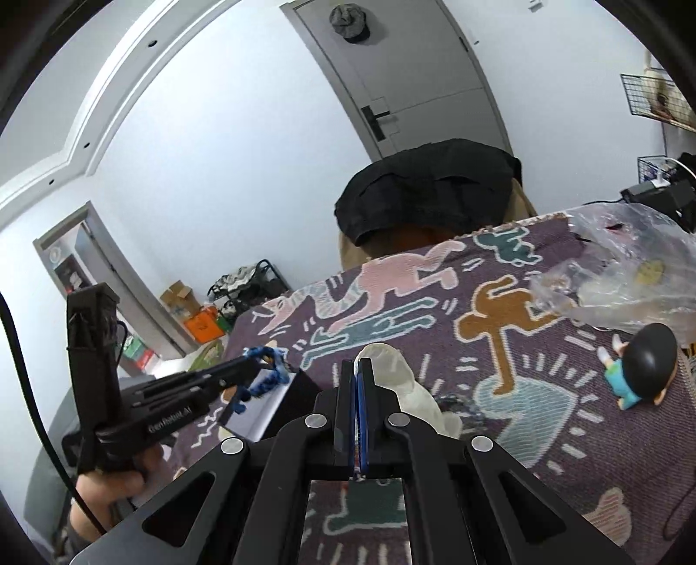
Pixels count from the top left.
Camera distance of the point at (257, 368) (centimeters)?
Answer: About 21.6 centimetres.
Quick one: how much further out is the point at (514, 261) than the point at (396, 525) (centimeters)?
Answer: 19.2 centimetres, approximately.
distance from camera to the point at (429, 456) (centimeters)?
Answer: The depth is 6.2 centimetres.
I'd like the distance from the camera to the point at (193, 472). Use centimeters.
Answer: Approximately 5.2 centimetres.
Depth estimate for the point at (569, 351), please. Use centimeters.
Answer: Maybe 22.2 centimetres.
